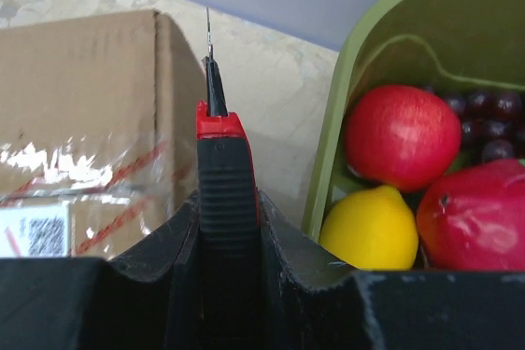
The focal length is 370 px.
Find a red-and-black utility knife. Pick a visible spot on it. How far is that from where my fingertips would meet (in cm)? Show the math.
Where the fingertips would meet: at (229, 198), depth ~ 14.9 cm
Red-and-black utility knife: at (229, 206), depth ~ 10.4 cm
Ahead = object depth - fingertip depth = 10.4 - 14.9 = -4.5 cm
Right of the fingertips ~ 0.0 cm
Down from the fingertips ~ -0.3 cm
Straight-line distance = sqrt(ahead**2 + right**2 + down**2) = sqrt((-4.5)**2 + 0.0**2 + (-0.3)**2) = 4.5 cm
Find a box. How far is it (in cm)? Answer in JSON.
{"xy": [61, 122], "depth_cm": 17.0}
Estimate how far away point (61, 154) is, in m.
0.167
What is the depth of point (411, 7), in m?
0.198
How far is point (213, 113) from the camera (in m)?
0.108
